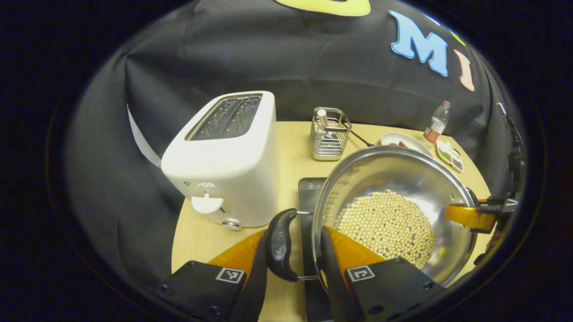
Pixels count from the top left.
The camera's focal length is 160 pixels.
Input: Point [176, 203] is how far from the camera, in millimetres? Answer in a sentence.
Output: The z-distance from the camera to point [176, 203] is 430mm.
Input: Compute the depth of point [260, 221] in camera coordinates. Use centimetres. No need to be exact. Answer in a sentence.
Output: The distance between the lens and point [260, 221] is 24cm.
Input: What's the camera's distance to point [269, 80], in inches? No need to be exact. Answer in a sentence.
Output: The z-distance from the camera to point [269, 80] is 15in.
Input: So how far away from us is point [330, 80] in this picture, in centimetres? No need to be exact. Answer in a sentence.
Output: The depth of point [330, 80] is 39cm.
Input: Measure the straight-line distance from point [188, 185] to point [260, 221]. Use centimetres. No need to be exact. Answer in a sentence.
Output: Going straight from point [188, 185] to point [260, 221] covers 14cm.
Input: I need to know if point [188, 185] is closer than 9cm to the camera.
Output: No.
